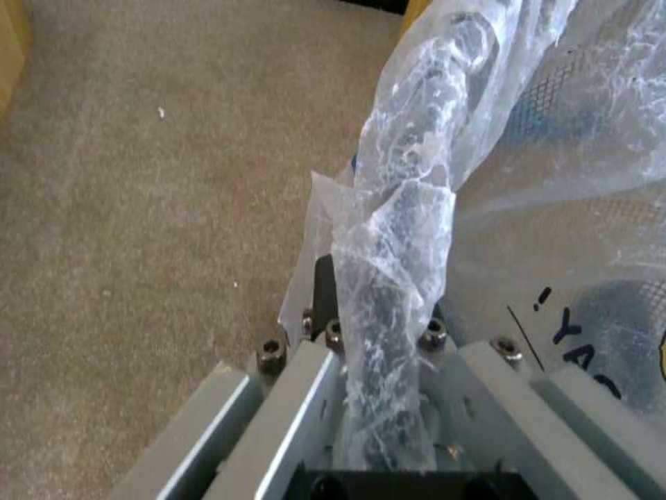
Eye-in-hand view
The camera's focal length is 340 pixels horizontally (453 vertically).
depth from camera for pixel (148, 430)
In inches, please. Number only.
12.2
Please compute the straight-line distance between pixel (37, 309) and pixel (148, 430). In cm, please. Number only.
14.8
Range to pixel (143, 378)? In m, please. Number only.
0.329
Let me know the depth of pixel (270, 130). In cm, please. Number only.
53.0
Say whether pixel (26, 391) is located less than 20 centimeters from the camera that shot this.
no
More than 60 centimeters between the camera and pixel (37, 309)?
no
